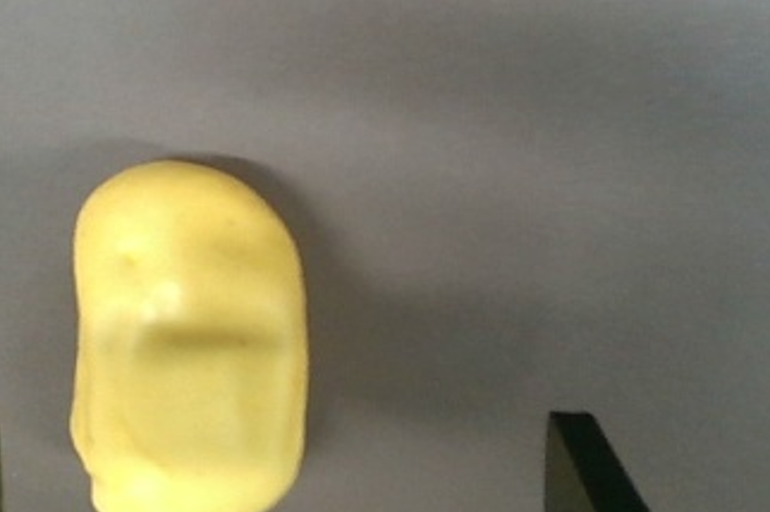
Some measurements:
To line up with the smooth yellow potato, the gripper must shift left.
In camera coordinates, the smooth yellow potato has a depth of 19.9 cm.
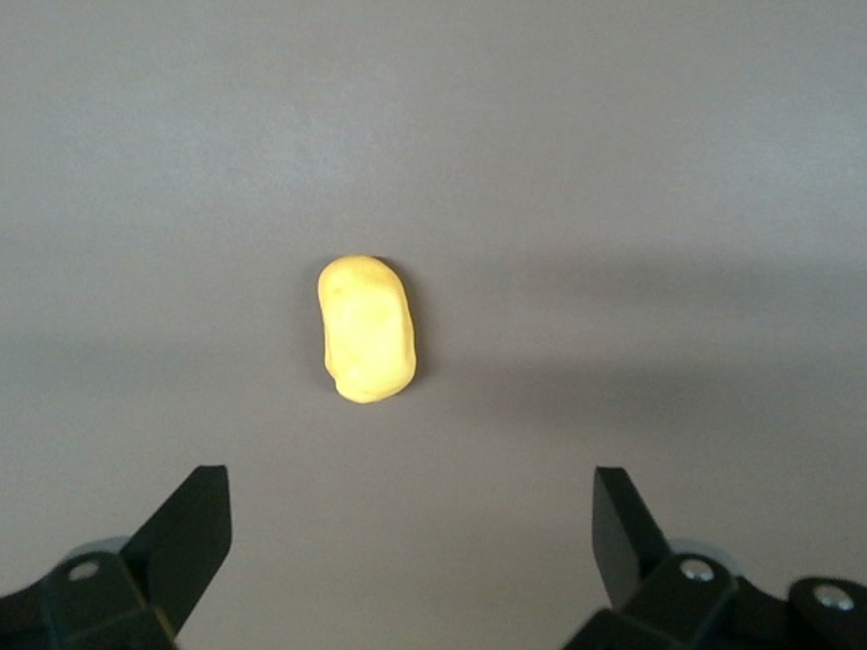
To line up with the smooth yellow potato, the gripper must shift left.
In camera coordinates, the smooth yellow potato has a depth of 36.5 cm.
